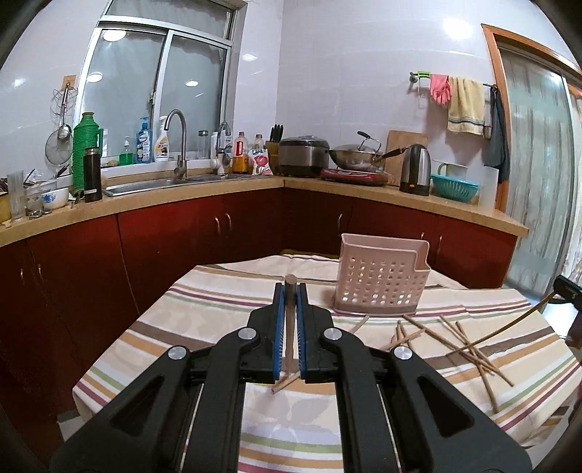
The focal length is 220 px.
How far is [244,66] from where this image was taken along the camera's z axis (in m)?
1.296

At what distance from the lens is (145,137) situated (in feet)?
3.063

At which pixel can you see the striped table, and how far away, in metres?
(204,328), 0.349 metres

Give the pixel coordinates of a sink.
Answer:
[175,180]

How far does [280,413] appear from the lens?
0.693 feet

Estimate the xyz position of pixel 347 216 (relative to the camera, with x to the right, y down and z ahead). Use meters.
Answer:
(0.238, -0.080, 0.936)

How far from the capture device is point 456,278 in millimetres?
692

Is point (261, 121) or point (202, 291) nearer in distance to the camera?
point (202, 291)

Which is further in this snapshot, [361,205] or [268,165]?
[268,165]

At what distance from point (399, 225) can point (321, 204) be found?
36.4cm

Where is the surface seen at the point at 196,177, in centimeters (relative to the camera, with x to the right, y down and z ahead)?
(-50.2, -30.9, 109.3)

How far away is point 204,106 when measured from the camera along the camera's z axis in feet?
4.354

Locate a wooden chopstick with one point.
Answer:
[290, 328]

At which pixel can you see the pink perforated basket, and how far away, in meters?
(382,280), 0.378 meters

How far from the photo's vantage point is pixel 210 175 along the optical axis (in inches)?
47.35

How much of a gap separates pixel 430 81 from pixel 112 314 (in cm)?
187.0

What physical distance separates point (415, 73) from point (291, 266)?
52.56 inches

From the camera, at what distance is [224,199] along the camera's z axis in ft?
2.710

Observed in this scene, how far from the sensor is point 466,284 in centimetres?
66.9

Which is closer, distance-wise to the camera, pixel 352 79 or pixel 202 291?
pixel 202 291

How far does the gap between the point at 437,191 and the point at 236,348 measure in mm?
1208
